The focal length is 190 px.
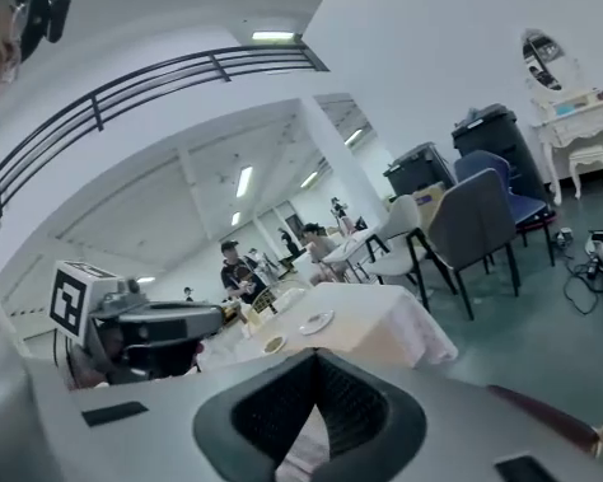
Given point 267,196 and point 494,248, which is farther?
point 267,196

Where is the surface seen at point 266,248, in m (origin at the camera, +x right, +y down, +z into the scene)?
(-0.993, 0.211, 5.407)

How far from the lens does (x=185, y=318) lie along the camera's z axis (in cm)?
16.3

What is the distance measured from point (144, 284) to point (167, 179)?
3502 millimetres

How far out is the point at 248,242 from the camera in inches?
209.17

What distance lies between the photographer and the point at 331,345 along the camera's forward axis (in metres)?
0.53

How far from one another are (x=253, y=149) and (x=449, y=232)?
128.84 inches

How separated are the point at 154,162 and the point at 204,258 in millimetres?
3403

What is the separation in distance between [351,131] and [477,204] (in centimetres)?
424.2

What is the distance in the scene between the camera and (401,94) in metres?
1.91

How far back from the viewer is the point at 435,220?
2.352 feet

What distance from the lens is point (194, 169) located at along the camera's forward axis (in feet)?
8.39

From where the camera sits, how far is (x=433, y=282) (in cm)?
138.5

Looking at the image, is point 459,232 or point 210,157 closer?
point 459,232

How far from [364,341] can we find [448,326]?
91.2 cm

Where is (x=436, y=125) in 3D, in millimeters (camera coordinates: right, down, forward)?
(1555, -1406, 1779)

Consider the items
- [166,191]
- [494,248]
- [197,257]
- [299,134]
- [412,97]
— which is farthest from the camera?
[197,257]

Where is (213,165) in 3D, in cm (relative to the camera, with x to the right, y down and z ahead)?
(-140.2, -119.3, 285.3)

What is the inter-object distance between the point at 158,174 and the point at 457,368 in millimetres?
3363

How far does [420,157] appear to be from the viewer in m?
1.64

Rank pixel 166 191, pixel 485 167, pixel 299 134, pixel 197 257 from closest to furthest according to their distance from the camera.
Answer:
pixel 485 167, pixel 166 191, pixel 299 134, pixel 197 257

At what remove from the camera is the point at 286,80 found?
209.9cm

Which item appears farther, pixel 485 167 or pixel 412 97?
pixel 412 97
